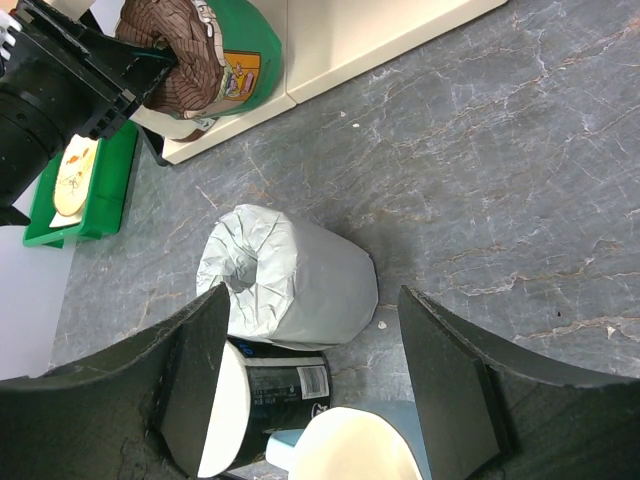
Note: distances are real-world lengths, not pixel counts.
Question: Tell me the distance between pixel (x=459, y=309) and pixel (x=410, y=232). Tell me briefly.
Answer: About 77 mm apart.

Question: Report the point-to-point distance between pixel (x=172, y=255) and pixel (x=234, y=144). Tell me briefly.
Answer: The distance is about 174 mm.

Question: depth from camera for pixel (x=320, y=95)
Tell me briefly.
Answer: Pixel (x=320, y=95) sits about 443 mm away.

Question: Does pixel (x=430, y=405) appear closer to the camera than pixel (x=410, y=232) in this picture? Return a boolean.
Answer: true

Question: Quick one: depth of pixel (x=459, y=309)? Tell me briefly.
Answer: Estimated at 298 mm.

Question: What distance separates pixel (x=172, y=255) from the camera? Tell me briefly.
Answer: It's about 535 mm away.

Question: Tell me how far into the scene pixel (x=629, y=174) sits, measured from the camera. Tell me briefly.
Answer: I'd estimate 256 mm.

